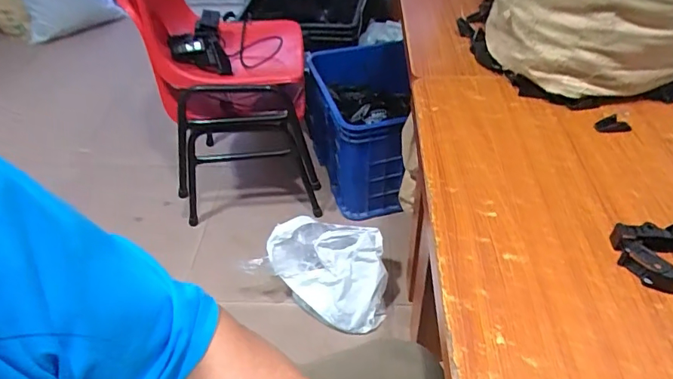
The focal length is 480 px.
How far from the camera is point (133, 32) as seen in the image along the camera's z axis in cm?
171.7

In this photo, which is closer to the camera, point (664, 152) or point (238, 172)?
point (664, 152)

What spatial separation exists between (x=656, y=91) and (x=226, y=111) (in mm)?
927

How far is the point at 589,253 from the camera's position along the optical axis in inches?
18.27

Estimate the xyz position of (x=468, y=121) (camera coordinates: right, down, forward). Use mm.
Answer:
(176, -91, 644)

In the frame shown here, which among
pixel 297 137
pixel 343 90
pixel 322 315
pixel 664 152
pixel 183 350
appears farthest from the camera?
pixel 343 90

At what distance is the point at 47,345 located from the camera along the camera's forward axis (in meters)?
0.209

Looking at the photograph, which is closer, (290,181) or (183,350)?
(183,350)

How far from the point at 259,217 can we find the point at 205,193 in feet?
0.721

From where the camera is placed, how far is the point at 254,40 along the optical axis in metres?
1.305

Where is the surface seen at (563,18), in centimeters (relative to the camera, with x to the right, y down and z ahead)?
(28.1, -21.2, 60.1)

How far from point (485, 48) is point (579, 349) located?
1.635 ft

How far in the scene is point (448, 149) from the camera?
1.950 feet

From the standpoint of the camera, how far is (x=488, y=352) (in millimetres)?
386

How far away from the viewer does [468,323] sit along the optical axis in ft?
1.340

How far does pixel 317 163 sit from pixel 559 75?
1014mm

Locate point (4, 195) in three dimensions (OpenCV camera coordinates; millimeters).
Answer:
(-142, 2, 207)

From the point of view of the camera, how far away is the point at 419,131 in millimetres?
616

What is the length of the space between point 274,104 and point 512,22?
0.618 metres

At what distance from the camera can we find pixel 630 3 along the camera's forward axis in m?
0.553

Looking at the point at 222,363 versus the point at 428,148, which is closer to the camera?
the point at 222,363

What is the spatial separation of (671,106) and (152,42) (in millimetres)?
940

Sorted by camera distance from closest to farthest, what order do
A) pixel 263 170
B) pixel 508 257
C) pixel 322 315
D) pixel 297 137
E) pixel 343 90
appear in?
pixel 508 257
pixel 322 315
pixel 297 137
pixel 263 170
pixel 343 90
